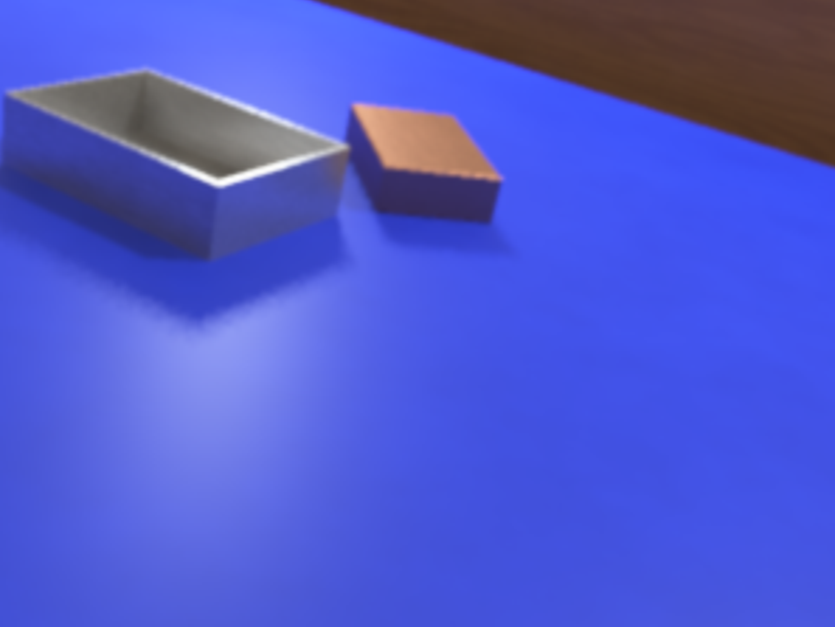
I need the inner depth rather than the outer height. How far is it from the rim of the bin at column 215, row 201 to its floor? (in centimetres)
3.0 cm
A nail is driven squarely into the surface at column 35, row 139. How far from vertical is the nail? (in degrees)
90 degrees
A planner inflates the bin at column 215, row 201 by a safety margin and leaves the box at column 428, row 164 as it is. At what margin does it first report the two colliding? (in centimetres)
2.0 cm
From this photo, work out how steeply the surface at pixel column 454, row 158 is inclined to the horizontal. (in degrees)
1 degree
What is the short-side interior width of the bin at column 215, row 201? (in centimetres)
8.5 cm
